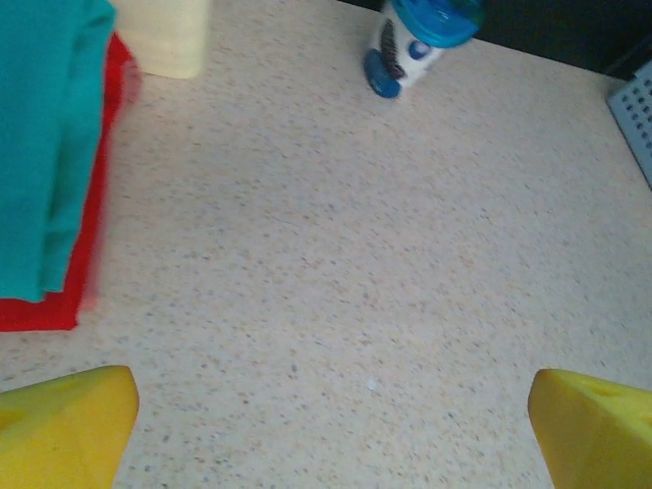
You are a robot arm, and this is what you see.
If the robot turned its wrist camera as little as possible so that the folded red t-shirt at (93, 202) ended up dead centre, would it turn left or right?
Answer:
left
If only the cup at (417, 36) can be moved, which way, right or left, should it go in the camera image to line up with the gripper?
Answer:
left
Would a small leftward step of the gripper, as seen by the wrist camera, shrink its side-to-side gap to the cup at (417, 36)?
Answer:
no
